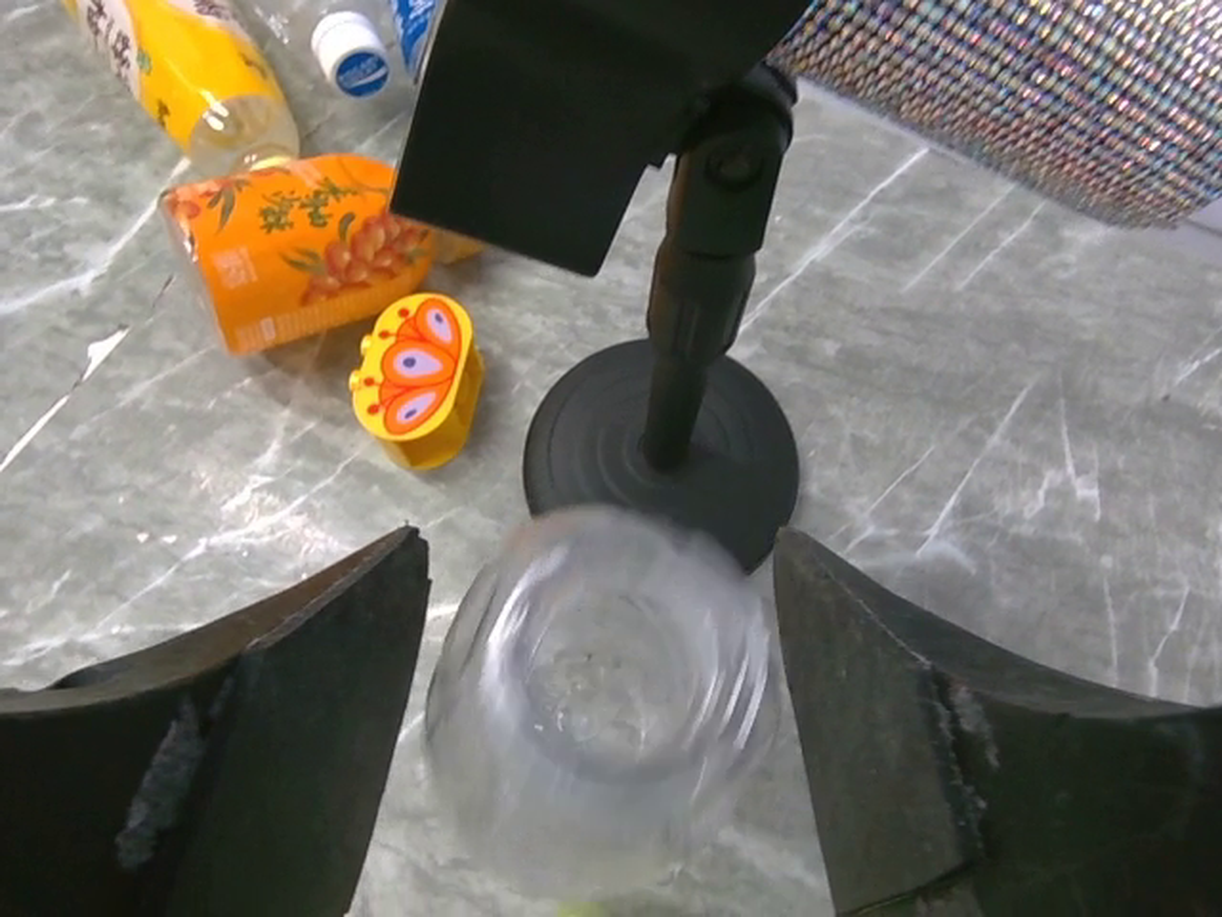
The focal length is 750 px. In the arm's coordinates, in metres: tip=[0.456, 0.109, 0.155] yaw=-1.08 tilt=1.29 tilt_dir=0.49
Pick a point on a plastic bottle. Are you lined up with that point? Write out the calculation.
Plastic bottle: pixel (184, 56)
Where the gripper would land if lowered vertically: (604, 655)
Error right in the picture ≈ -0.182 m
Error up in the picture ≈ 0.235 m
Picture right, in the arm's axes = (cos(yaw), sin(yaw)) = (cos(-1.08), sin(-1.08)) = (0.471, -0.882)
Picture up, in the arm's axes = (-sin(yaw), cos(yaw)) = (0.882, 0.471)
Move = error right × picture right + error up × picture up = -0.182 × (0.471, -0.882) + 0.235 × (0.882, 0.471) = (0.122, 0.271) m
Target = tip + move = (0.456, 0.109) + (0.122, 0.271) = (0.578, 0.380) m
Length of the move = √(0.122² + 0.271²) = 0.297 m
Lined up (within 0.02 m)? 0.297 ≥ 0.02, so no
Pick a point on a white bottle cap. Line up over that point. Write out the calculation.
White bottle cap: pixel (346, 42)
Where the gripper would land if lowered vertically: (604, 655)
Error right in the picture ≈ -0.120 m
Error up in the picture ≈ 0.258 m
Picture right, in the arm's axes = (cos(yaw), sin(yaw)) = (cos(-1.08), sin(-1.08)) = (0.471, -0.882)
Picture up, in the arm's axes = (-sin(yaw), cos(yaw)) = (0.882, 0.471)
Move = error right × picture right + error up × picture up = -0.120 × (0.471, -0.882) + 0.258 × (0.882, 0.471) = (0.171, 0.227) m
Target = tip + move = (0.456, 0.109) + (0.171, 0.227) = (0.627, 0.336) m
Length of the move = √(0.171² + 0.227²) = 0.284 m
Lined up already (within 0.02 m)? 0.284 ≥ 0.02, so no
